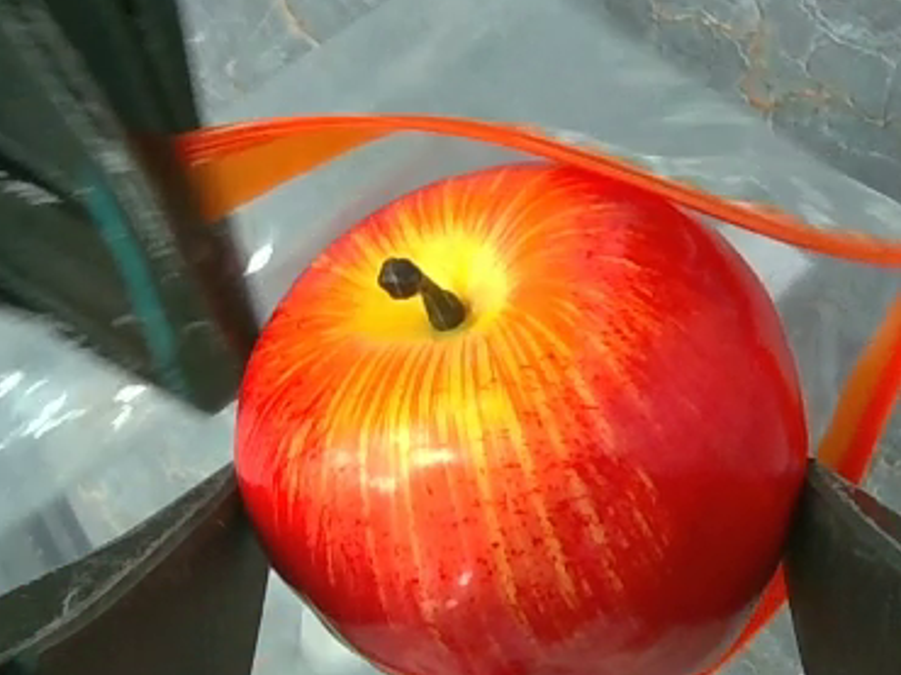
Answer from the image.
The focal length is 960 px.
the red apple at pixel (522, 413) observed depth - 11.4 cm
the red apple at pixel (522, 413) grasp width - 7.7 cm
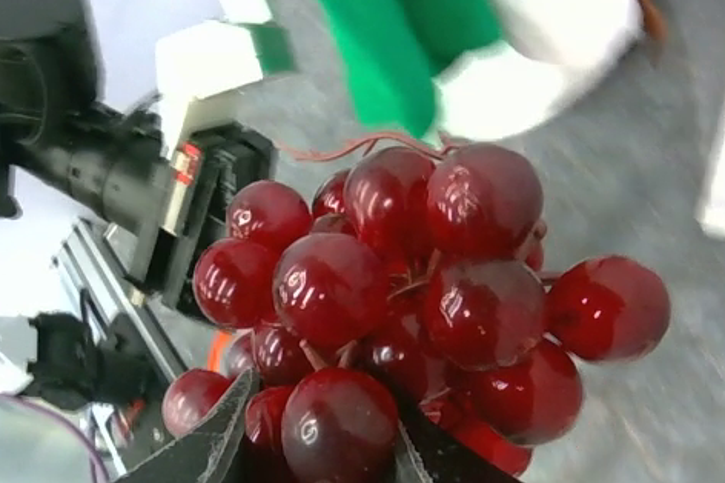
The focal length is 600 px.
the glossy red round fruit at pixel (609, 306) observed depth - 12.2 cm
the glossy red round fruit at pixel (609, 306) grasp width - 2.5 cm
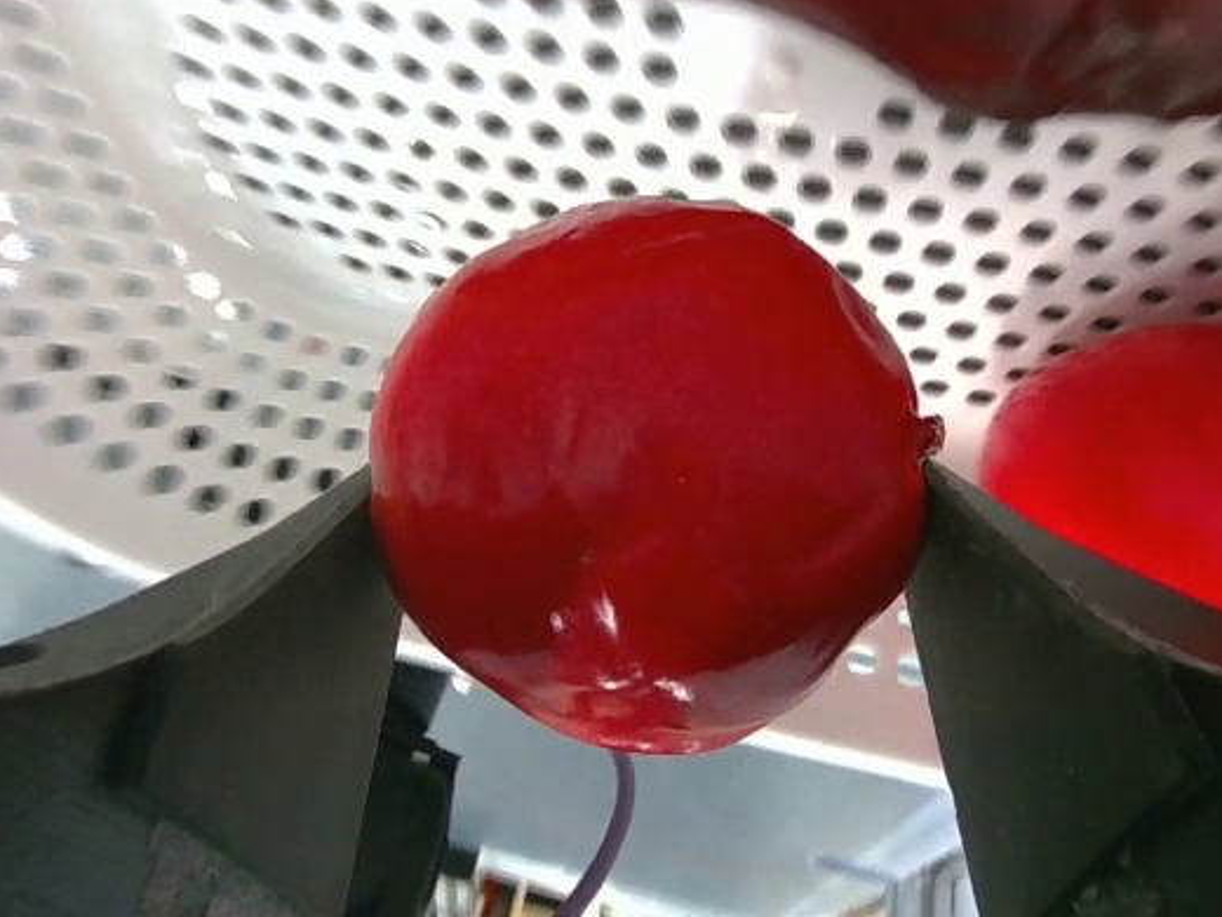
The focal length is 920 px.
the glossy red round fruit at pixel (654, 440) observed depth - 10.4 cm
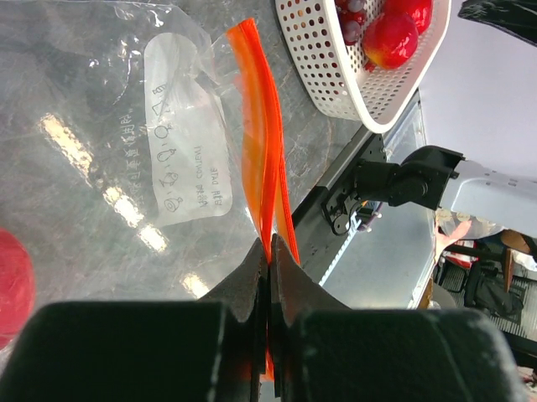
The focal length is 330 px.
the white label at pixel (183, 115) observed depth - 29.6 cm
